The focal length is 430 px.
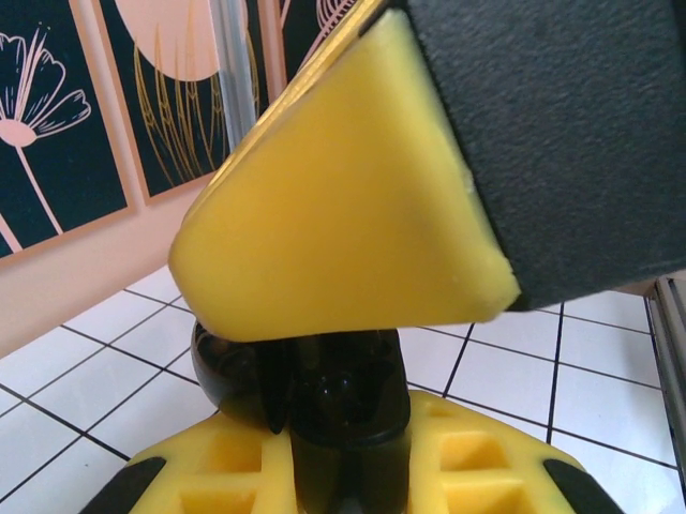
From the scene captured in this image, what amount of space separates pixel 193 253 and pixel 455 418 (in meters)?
0.05

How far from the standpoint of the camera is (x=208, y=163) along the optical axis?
791mm

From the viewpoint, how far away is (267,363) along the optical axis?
70 mm

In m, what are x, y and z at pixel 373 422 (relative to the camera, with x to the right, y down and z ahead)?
(0.005, 0.026, 0.068)

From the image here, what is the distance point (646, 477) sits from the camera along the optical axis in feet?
1.15

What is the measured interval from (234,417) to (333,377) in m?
0.02

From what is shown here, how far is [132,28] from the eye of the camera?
0.61 m

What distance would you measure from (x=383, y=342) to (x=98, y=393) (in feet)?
1.56

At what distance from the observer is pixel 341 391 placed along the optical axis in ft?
0.24

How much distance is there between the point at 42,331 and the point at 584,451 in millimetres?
652

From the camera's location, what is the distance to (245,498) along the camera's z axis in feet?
0.19

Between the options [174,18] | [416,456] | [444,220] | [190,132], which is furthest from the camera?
[190,132]

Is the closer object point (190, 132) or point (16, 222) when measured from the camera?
point (16, 222)

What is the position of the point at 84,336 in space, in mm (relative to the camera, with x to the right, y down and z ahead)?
(-334, 101, 547)

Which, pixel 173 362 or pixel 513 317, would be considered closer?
pixel 173 362

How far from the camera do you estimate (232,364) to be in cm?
6.8

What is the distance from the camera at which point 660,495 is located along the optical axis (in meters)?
0.34

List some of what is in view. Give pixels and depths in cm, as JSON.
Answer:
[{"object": "glossy black charging case", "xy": [345, 399], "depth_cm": 7.3}]
